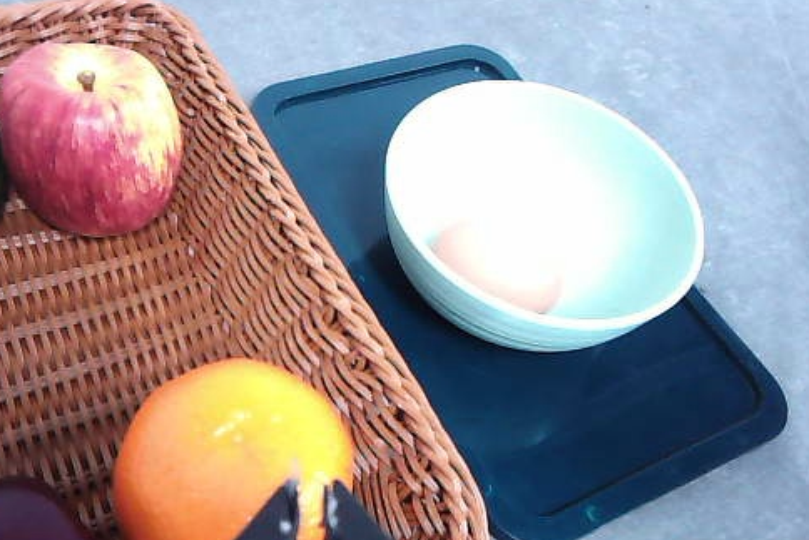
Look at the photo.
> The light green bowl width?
14.0 cm
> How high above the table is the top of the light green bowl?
6.2 cm
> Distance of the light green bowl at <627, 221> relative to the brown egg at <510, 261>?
5.6 cm
